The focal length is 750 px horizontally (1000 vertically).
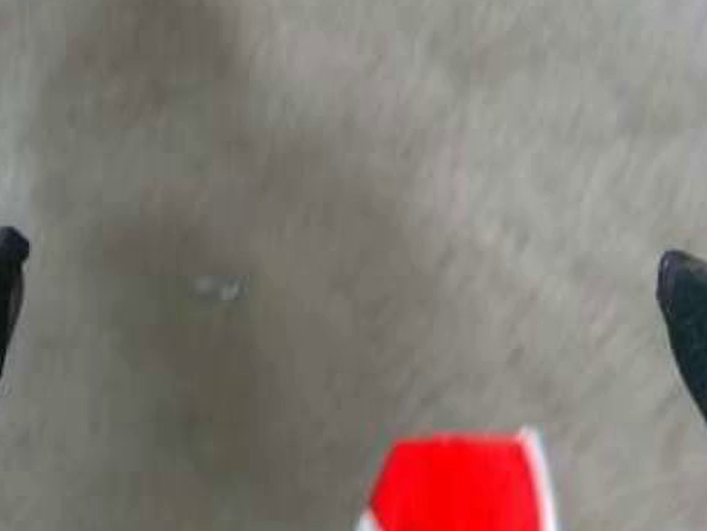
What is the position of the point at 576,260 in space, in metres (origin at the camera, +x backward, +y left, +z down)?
(-0.366, -0.104, -0.001)

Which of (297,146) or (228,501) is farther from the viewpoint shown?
(297,146)

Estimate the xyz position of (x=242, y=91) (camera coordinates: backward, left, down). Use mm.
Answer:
(-411, 62, -71)

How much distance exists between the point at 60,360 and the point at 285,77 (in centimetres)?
16.7

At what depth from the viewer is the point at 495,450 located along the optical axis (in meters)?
0.310

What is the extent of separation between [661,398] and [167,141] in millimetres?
257

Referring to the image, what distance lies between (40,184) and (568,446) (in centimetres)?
27.6

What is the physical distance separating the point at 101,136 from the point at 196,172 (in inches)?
2.23

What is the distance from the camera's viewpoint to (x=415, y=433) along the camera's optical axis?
1.077 ft

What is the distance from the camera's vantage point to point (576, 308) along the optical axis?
0.356 meters

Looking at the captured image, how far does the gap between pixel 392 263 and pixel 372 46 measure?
10.9 cm

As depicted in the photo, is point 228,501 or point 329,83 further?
point 329,83

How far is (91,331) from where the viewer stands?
34.4 centimetres

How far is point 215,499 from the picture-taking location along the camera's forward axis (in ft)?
1.028

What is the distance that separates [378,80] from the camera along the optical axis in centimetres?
41.4

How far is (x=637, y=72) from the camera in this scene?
0.412 metres

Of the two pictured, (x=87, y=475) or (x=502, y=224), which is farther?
(x=502, y=224)

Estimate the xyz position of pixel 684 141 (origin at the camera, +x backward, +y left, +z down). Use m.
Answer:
(-0.393, -0.165, -0.046)

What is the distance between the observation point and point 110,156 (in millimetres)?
389

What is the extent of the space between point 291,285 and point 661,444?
0.171 m

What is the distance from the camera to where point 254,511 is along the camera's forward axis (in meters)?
0.312
